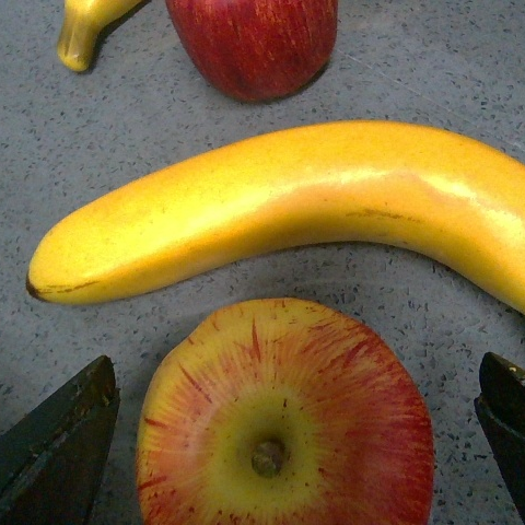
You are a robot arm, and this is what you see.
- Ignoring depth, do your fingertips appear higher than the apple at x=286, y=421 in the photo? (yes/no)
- yes
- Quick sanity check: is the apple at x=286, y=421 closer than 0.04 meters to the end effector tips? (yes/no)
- yes
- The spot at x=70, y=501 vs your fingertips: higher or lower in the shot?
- lower
